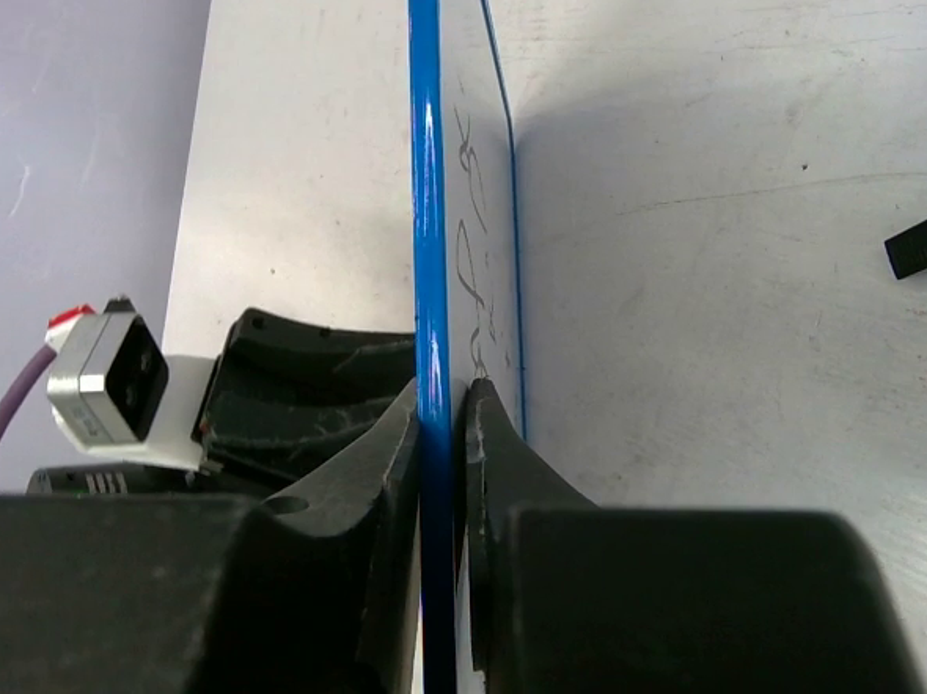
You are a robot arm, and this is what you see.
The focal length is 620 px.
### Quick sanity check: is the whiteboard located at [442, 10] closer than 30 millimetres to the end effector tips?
No.

